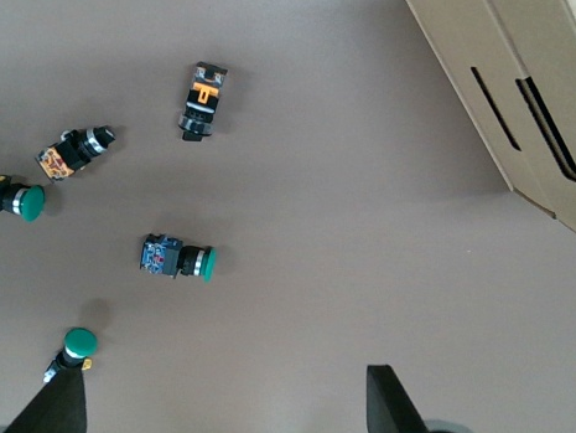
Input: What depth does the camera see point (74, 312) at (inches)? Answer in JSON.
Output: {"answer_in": 22.3}
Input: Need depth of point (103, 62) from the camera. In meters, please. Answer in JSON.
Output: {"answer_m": 0.462}
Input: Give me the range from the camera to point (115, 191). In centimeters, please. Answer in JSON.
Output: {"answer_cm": 51.2}
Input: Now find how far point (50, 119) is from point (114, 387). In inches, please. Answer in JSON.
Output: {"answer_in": 13.6}
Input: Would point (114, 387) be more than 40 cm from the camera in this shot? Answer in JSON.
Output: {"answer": true}
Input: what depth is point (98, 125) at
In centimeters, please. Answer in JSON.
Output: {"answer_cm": 48.5}
